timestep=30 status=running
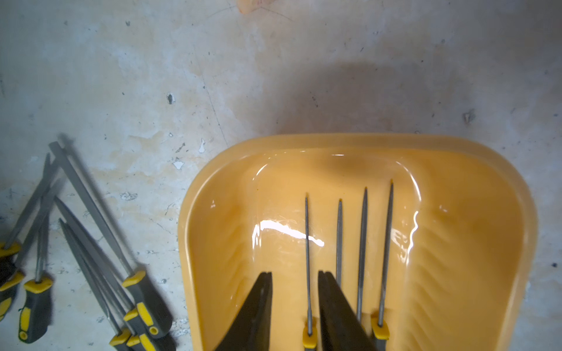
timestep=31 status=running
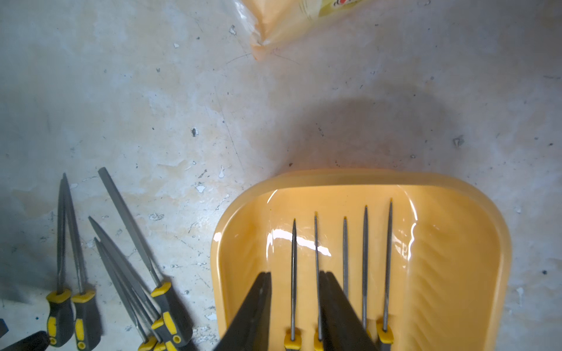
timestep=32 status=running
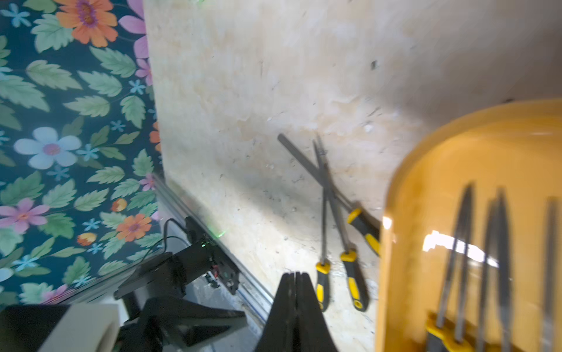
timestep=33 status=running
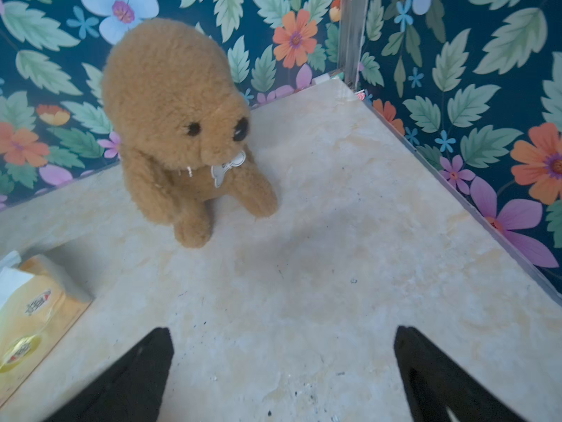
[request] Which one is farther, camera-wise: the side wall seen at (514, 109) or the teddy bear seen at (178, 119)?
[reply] the side wall
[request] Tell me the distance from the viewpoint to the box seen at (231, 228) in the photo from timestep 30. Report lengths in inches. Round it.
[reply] ~6 in
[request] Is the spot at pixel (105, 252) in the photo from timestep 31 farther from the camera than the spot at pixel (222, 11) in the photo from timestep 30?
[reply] yes
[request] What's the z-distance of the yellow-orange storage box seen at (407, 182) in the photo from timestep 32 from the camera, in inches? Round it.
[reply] ~4 in
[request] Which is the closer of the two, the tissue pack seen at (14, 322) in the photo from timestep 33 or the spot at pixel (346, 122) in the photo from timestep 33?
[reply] the tissue pack seen at (14, 322) in the photo from timestep 33
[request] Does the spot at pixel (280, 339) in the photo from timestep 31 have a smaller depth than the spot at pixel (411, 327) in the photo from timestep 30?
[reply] no
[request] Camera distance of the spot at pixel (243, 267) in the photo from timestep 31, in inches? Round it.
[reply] ~6 in
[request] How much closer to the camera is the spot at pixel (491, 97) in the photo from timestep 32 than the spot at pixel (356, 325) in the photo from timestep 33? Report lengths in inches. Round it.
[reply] 5 in
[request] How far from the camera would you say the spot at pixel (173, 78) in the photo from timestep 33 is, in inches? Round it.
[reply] ~7 in
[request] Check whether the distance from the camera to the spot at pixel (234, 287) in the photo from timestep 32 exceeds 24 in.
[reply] no
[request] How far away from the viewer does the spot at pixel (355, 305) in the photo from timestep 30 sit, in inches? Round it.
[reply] ~7 in
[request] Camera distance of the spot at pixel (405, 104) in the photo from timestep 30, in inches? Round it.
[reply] ~5 in
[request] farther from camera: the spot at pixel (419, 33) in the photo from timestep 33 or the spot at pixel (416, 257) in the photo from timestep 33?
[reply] the spot at pixel (419, 33) in the photo from timestep 33
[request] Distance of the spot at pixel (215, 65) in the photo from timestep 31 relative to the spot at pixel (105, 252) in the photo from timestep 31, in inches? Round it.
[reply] ~8 in
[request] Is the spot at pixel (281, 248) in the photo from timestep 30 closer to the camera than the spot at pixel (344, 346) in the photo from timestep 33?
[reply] yes
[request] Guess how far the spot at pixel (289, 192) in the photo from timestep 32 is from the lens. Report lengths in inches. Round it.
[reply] ~10 in
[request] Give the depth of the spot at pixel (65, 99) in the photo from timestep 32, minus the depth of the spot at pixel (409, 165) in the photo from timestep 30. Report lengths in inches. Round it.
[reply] 11 in
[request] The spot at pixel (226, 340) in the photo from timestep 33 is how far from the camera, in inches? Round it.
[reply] ~10 in
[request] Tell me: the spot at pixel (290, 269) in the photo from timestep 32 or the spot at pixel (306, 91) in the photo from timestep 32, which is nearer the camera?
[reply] the spot at pixel (306, 91) in the photo from timestep 32
